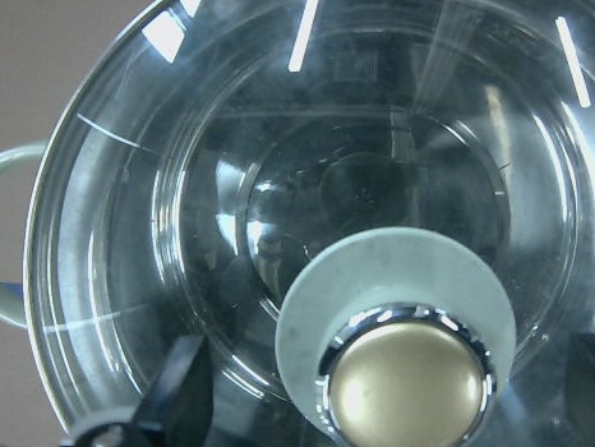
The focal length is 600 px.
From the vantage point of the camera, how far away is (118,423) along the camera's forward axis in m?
0.111

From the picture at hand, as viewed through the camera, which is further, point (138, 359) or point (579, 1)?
point (138, 359)

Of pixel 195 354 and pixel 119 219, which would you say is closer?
pixel 195 354

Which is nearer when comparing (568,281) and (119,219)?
(119,219)

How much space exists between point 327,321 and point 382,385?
2.4 centimetres

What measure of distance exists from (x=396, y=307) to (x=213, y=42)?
4.63 inches

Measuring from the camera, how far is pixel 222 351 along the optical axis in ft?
0.960

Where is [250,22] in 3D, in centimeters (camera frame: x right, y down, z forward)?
(-1.6, -7.0, 20.7)

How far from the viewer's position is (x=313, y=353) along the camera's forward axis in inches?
6.52

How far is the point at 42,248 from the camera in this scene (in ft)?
0.690

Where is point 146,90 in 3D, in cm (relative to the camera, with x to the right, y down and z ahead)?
(-5.1, -4.6, 20.7)

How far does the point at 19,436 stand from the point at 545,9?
1.256 feet

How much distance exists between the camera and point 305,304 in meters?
0.168

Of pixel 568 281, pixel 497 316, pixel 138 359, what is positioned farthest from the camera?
pixel 568 281

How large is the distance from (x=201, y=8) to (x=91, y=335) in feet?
0.399

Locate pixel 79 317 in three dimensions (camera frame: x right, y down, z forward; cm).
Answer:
(-7.8, 3.3, 22.1)

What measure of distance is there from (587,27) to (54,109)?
270mm

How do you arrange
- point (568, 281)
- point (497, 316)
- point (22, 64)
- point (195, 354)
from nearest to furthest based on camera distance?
point (195, 354), point (497, 316), point (568, 281), point (22, 64)

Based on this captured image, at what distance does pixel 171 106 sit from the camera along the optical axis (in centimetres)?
22.1

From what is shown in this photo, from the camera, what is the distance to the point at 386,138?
28.3cm

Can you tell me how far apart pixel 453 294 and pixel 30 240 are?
5.55 inches

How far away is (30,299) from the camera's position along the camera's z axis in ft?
0.693

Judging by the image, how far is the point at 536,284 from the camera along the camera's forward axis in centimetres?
27.2
